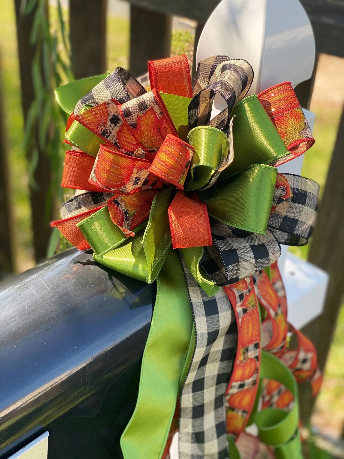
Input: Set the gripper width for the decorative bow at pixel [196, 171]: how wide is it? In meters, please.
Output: I'd estimate 0.260 m.
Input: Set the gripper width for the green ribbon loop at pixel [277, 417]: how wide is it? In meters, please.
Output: I'd estimate 0.054 m.
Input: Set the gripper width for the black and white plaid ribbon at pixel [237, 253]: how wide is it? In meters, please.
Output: I'd estimate 0.056 m.
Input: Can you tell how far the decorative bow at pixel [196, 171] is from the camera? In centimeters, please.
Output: I'd estimate 73.3 cm.
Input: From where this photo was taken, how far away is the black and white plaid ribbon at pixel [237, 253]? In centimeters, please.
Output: 73.3 cm from the camera.
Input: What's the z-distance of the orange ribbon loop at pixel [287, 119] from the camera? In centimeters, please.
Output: It's roughly 75.4 cm from the lens.
